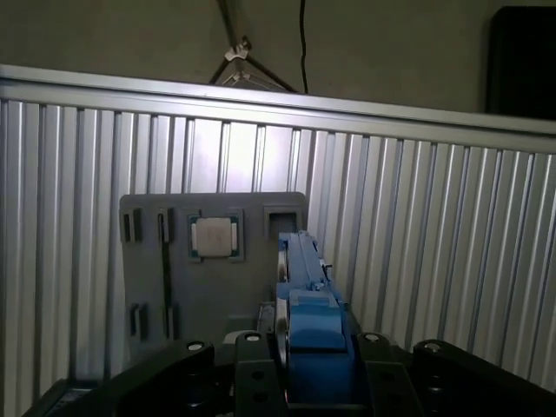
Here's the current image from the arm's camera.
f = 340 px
Operator: Where in the image can you see a grey fixture plate?
Robot: x=214, y=260
Operator: Depth estimate for the point at x=104, y=380, please. (in m) A rough figure will do.
Robot: 0.40
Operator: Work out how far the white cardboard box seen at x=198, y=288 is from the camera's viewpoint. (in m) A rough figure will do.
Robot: Not visible.
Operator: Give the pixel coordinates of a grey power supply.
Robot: Can't see any grey power supply.
